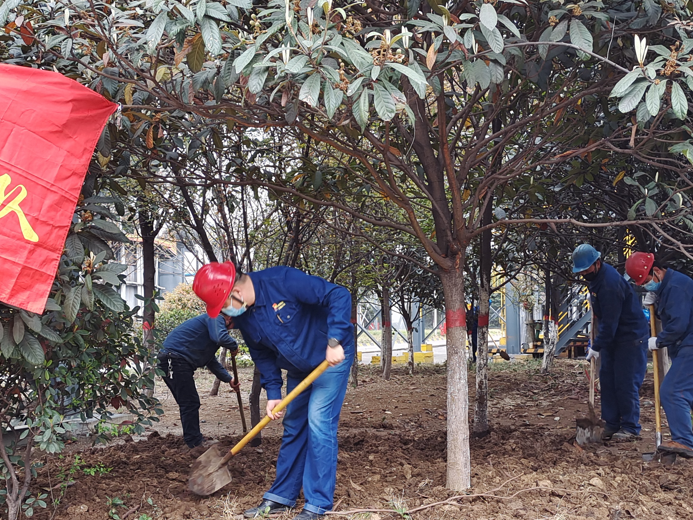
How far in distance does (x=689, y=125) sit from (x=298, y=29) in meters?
2.12

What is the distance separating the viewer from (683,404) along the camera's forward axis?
580 centimetres

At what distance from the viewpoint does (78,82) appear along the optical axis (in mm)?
3960

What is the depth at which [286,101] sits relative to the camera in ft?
11.3

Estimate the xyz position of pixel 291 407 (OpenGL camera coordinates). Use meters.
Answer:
(-0.33, -0.90, -4.73)

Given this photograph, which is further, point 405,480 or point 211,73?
point 405,480

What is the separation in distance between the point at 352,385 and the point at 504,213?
568 cm

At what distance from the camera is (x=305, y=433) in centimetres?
470

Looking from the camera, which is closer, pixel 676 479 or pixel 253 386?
pixel 676 479

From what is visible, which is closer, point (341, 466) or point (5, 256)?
point (5, 256)

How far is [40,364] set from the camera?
4.04 metres

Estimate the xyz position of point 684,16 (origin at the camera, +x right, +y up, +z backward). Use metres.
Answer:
(1.53, 1.10, -3.60)

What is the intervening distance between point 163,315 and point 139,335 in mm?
12210

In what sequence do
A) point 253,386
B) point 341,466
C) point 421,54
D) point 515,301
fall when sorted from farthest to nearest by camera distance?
point 515,301 > point 253,386 > point 341,466 > point 421,54

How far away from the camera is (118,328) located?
460 cm

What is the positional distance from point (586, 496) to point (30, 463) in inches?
123

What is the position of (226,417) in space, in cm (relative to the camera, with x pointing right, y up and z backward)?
(-134, -176, -863)

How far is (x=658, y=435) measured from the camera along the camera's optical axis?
5705 mm

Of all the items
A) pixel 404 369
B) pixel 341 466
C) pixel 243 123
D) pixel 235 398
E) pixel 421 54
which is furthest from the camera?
pixel 404 369

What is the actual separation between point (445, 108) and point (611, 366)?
3855mm

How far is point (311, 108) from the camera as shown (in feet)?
13.4

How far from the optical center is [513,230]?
8.79 metres

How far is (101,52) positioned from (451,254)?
226 centimetres
